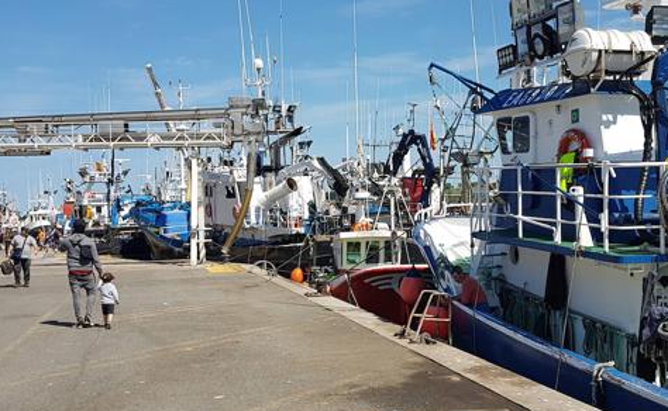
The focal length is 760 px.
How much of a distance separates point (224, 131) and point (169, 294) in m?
9.83

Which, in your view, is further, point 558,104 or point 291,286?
point 291,286

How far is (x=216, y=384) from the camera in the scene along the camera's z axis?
804 centimetres

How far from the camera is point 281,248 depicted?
76.8 feet

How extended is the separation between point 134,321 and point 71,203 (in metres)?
36.5

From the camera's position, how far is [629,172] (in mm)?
9274

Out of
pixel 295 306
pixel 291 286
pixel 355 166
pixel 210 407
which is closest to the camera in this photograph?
pixel 210 407

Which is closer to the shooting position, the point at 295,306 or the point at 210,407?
the point at 210,407

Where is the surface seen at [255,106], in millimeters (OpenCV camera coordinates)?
(-2447, -3115, 23857)

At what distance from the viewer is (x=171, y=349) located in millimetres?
10027

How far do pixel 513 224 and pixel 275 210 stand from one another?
1646cm

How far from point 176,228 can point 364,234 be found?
13.8 metres

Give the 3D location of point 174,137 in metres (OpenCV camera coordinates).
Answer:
(-5.30, -2.27, 25.37)

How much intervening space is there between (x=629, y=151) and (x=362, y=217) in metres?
12.2

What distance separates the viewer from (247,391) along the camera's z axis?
7.70 m

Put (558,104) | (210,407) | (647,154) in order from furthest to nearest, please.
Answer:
(558,104), (647,154), (210,407)

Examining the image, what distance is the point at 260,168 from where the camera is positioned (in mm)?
27114

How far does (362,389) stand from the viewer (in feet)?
25.2

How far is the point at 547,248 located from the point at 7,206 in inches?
2970

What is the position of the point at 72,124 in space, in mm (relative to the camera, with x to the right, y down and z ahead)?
(-8534, -2650, 25161)

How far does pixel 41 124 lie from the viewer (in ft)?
82.4

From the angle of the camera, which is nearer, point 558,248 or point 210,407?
point 210,407

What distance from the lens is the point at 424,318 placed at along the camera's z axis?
419 inches
